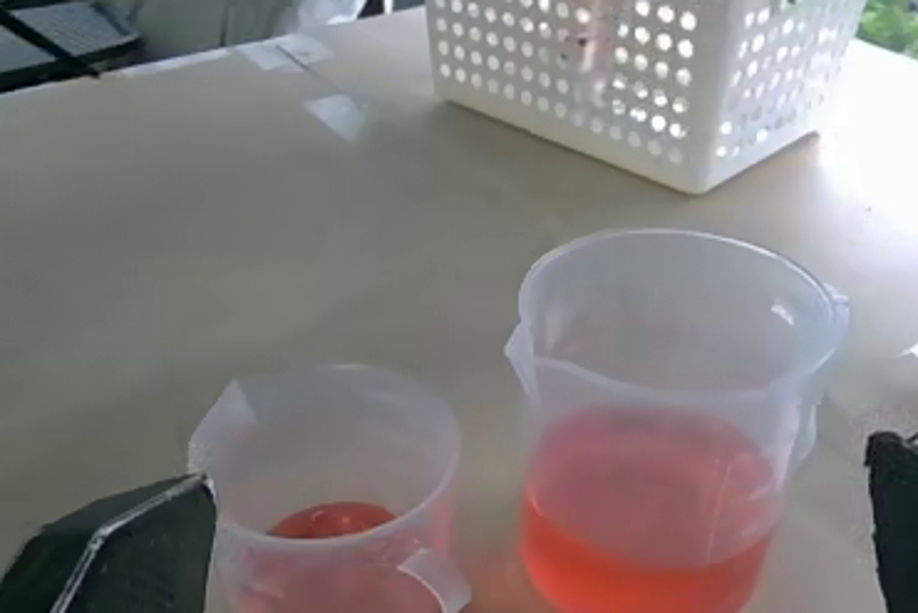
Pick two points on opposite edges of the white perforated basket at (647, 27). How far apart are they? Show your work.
Physical size ≈ 26.3 cm
Edges: (426, 18), (853, 36)
Size in the image = √((853 − 426)² + (36 − 18)²) = 427 px
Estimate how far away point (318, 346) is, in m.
0.45
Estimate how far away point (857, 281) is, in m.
0.49
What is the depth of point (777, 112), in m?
0.58
